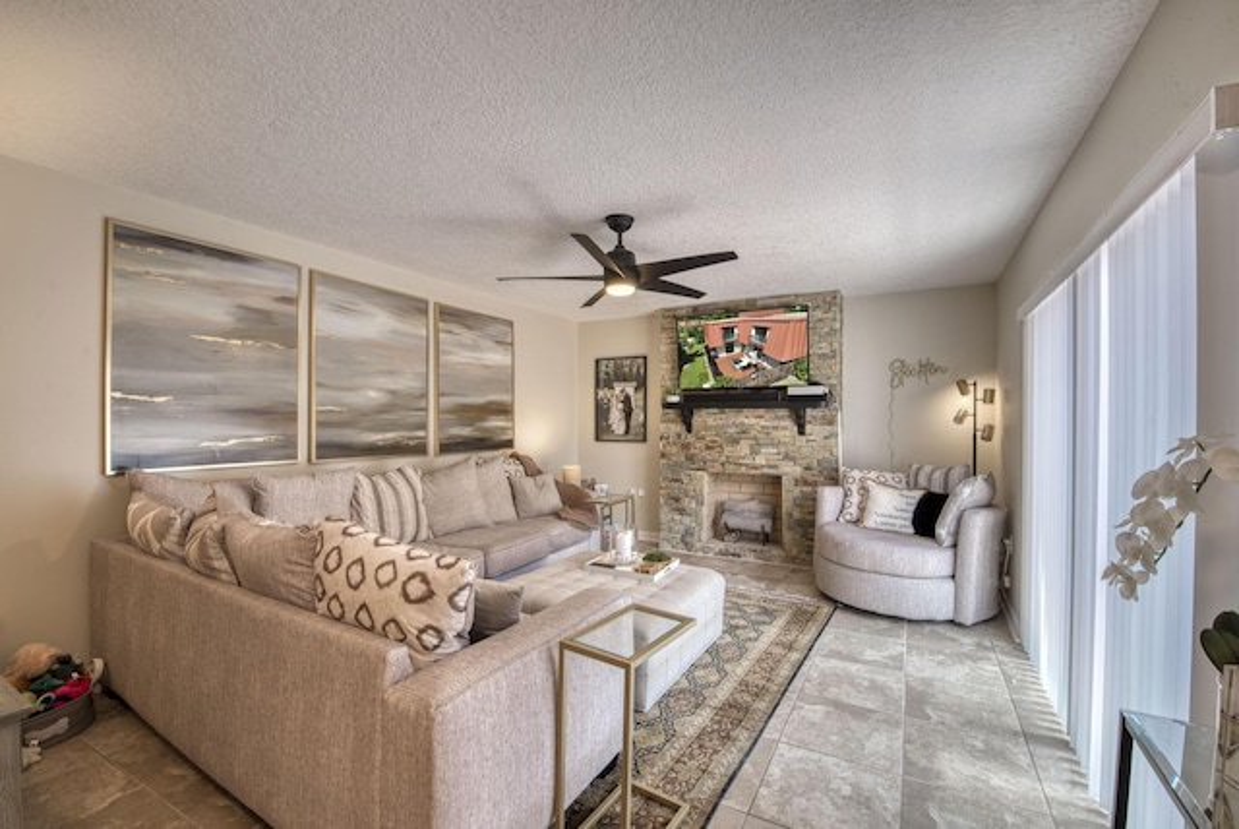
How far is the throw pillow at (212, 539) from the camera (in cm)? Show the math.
Edges: (210, 494), (230, 584)
Real span: about 34.3 cm
Apparent span = sqrt((230 - 210)^2 + (584 - 494)^2) = 92 px
Focal length: about 520 px
Depth = focal length * real span / apparent span = 520 * 34.3 / 92 = 193.9 cm
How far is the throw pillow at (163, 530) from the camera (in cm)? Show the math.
Edges: (125, 516), (187, 533)
Real span: about 27.3 cm
Apparent span = sqrt((187 - 125)^2 + (533 - 516)^2) = 64 px
Depth = focal length * real span / apparent span = 520 * 27.3 / 64 = 221.8 cm
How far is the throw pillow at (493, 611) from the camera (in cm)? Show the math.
Edges: (484, 579), (484, 639)
Real span: about 19.5 cm
Apparent span = 639 - 579 = 60 px
Depth = focal length * real span / apparent span = 520 * 19.5 / 60 = 169.0 cm
